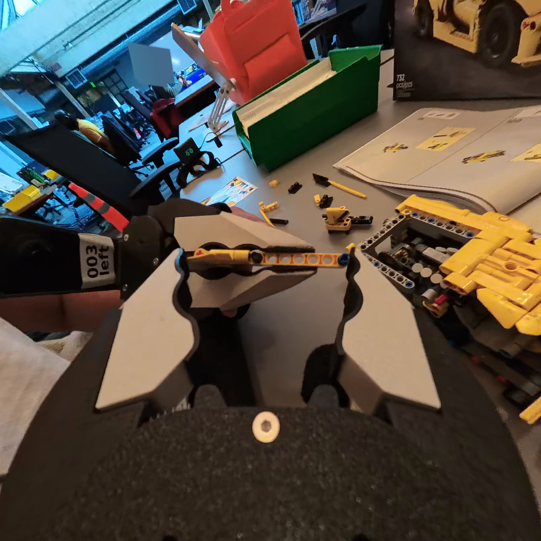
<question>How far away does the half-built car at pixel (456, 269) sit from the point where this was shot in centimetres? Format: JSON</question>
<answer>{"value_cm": 14.7}</answer>
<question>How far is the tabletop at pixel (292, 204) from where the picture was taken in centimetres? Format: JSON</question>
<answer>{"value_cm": 39.0}</answer>
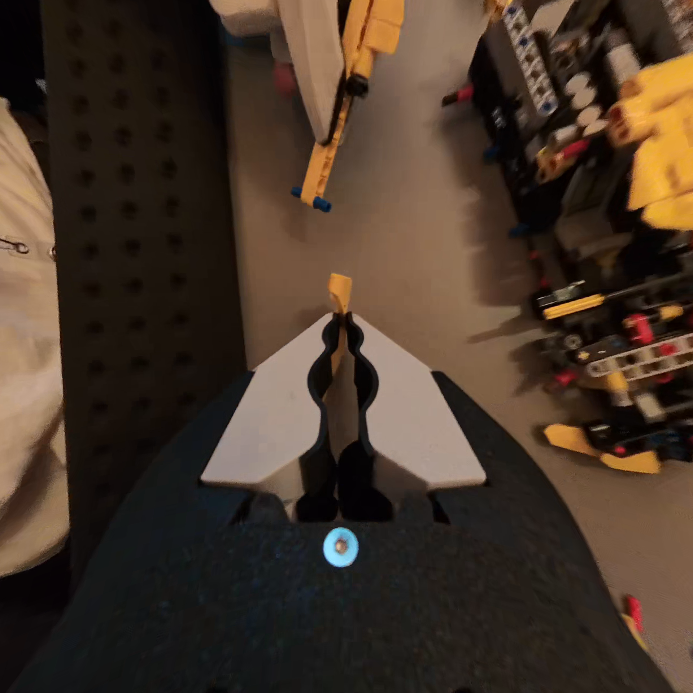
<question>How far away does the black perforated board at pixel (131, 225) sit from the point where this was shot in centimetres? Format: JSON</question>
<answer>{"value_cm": 15.9}</answer>
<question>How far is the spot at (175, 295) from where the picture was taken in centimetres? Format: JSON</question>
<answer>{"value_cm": 15.7}</answer>
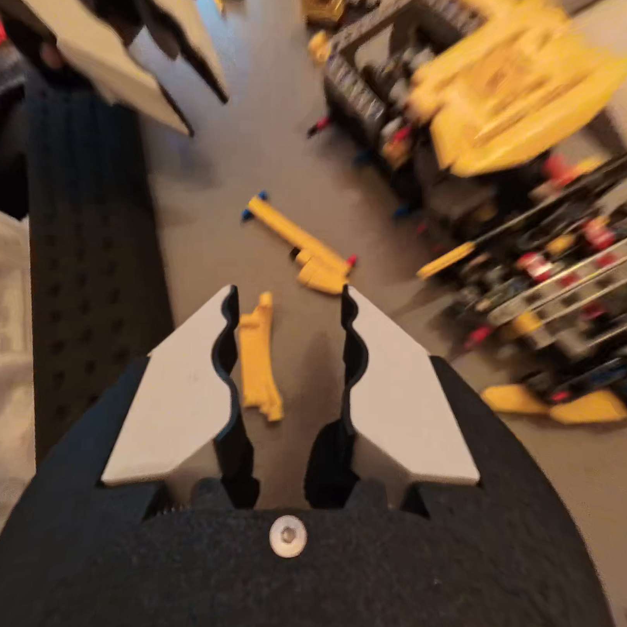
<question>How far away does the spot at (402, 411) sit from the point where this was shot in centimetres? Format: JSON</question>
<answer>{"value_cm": 7.6}</answer>
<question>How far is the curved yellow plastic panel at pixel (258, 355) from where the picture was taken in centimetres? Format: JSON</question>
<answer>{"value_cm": 18.6}</answer>
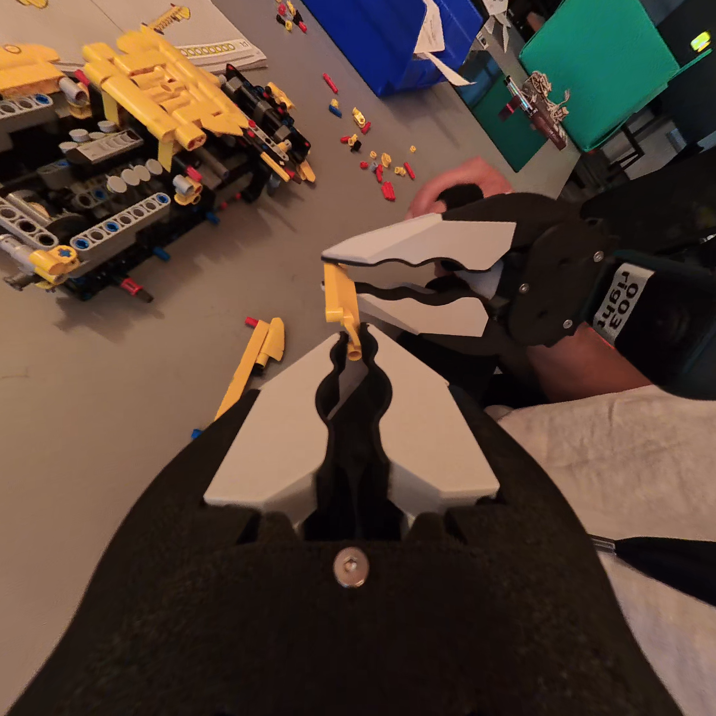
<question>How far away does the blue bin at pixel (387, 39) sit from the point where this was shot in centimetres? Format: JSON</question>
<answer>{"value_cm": 36.5}</answer>
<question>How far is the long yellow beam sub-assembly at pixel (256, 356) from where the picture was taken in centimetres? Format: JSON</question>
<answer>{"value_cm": 19.7}</answer>
